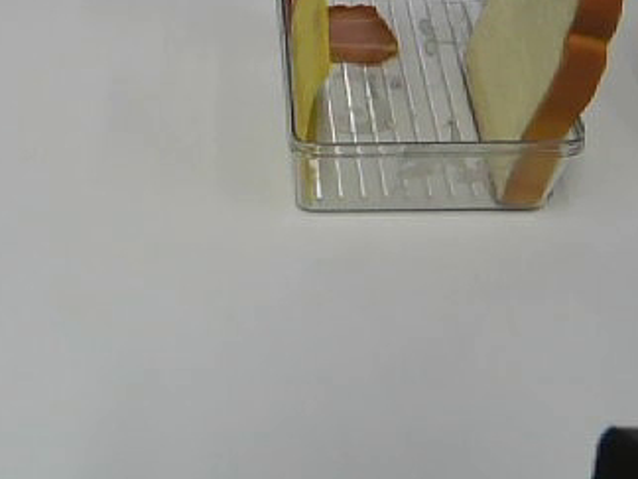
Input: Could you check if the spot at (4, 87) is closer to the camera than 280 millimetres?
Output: no
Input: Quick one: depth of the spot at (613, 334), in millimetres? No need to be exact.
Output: 448 millimetres
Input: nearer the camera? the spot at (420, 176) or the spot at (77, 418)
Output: the spot at (77, 418)
